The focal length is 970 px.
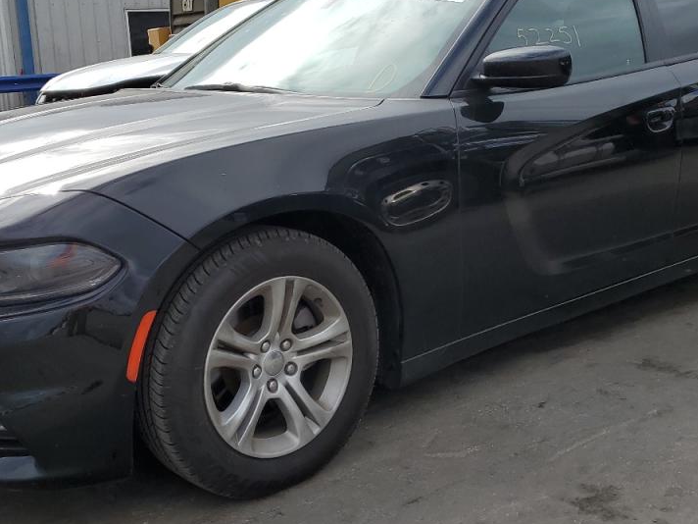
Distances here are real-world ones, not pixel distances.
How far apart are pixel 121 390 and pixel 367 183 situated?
36.4 inches

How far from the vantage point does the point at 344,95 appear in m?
3.21

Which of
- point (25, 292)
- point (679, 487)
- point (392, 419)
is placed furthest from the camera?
point (392, 419)

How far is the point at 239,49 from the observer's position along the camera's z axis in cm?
391

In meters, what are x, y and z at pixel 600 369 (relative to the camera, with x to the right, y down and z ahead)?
(0.94, 0.40, 3.66)

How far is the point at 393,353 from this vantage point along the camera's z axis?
3034 mm

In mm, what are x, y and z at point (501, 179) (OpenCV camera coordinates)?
(501, -273, 3172)

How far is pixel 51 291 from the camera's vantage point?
2319mm

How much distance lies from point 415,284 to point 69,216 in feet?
3.65

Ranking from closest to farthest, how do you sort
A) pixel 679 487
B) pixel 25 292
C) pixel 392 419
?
pixel 25 292 < pixel 679 487 < pixel 392 419

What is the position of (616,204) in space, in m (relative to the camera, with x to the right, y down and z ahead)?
(0.99, -0.21, 3.57)

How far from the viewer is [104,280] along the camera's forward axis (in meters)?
2.35

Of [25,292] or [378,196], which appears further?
[378,196]

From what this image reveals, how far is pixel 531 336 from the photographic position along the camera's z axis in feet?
13.4

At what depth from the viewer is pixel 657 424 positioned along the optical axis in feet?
10.4

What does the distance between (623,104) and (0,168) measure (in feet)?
7.20

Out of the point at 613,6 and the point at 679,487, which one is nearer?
the point at 679,487

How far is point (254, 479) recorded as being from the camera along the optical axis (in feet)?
8.84

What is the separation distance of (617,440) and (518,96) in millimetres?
1164

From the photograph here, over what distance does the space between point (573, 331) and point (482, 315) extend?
102cm

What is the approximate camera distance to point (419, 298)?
301 cm

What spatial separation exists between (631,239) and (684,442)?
3.00ft
